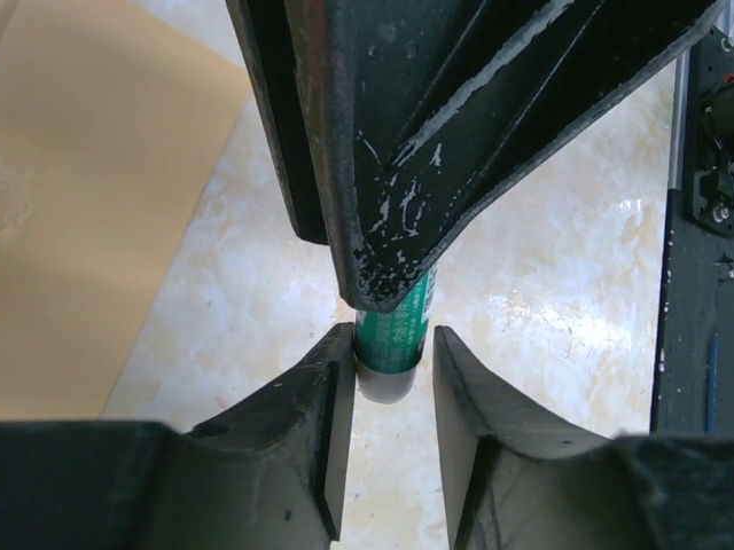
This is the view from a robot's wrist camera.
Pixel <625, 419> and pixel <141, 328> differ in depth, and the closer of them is pixel <141, 328>.
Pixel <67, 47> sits 214 mm from the camera.
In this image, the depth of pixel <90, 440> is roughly 34 mm.
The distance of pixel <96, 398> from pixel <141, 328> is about 32 mm.
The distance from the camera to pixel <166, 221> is 223 mm.
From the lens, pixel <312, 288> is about 250 mm away.
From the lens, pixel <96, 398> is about 204 mm away.
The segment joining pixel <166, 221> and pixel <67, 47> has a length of 83 mm.
